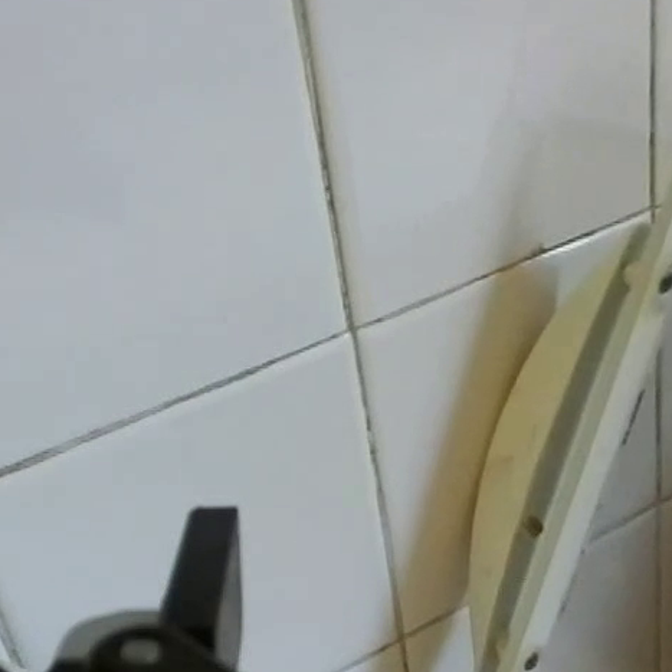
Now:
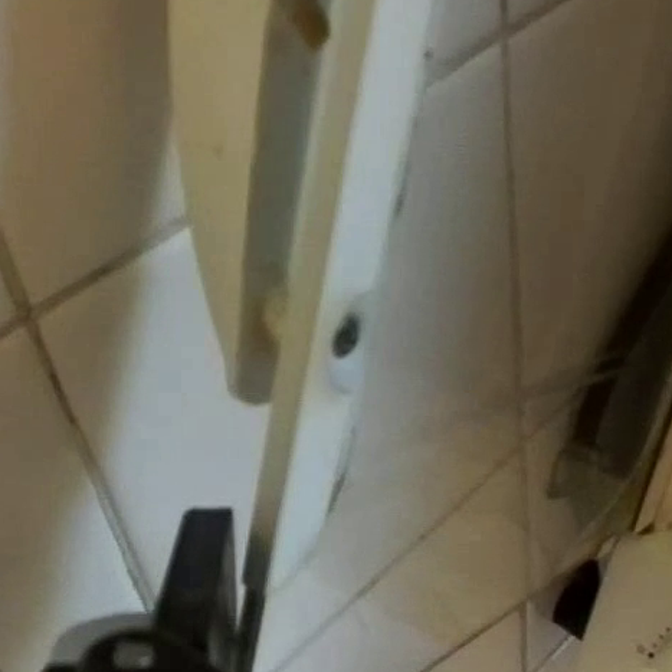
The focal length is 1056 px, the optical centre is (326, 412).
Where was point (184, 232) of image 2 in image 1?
[467, 607]
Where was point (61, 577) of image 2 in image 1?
out of view
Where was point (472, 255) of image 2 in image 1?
[630, 612]
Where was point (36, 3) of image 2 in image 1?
[433, 516]
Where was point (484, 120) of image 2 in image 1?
[643, 544]
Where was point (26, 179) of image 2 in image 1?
[414, 582]
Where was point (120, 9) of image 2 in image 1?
[466, 514]
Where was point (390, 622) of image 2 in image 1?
out of view
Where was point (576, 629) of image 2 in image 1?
out of view
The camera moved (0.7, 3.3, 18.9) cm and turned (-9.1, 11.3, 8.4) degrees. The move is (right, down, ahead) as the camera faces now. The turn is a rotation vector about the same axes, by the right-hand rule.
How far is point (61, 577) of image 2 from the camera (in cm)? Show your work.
Match in image 1: out of view, so can't triangulate
Depth by eye: about 18.3 cm
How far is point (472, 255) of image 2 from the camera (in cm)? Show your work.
Match in image 1: (630, 612)
Lens distortion: small
Without the rotation = (630, 612) rotated by (9.1, -11.3, -8.4) degrees = (424, 409)
Parallax in y = 409 - 255 = 154 px
Pixels from centre = 409 - 412 = -3 px
Depth = (focal length * move down - pixels from centre * move ahead) / parallax = (1056 * 3.3 - (-3) * 18.9) / 154 = (3484.8 - (-56.7)) / 154 = 3541.5 / 154 = 23.0 cm
